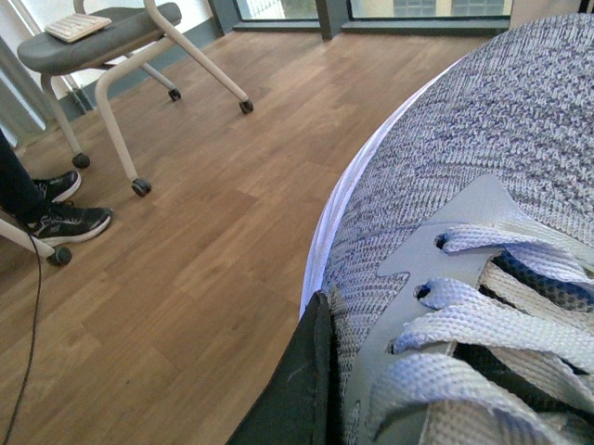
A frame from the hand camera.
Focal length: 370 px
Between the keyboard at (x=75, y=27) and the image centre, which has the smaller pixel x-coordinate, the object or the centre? the object
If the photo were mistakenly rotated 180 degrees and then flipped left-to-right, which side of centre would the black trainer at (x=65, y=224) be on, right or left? left
